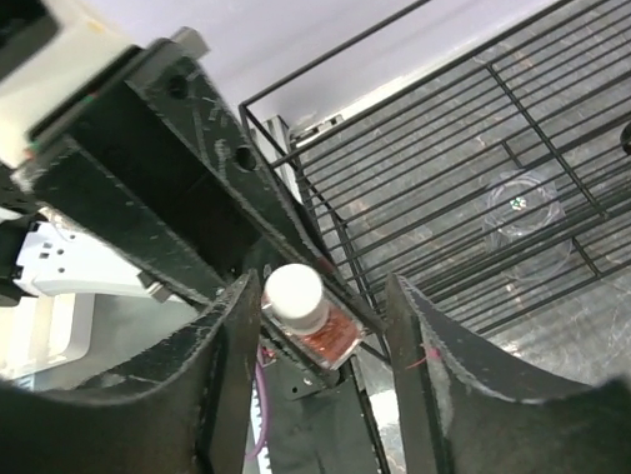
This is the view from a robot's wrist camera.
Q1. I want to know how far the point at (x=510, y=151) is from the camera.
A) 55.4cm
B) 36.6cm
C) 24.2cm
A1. A

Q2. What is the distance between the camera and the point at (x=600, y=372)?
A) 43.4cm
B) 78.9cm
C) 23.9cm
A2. A

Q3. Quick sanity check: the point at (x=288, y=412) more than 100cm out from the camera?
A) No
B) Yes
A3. A

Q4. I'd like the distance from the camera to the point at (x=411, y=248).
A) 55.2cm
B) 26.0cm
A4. A

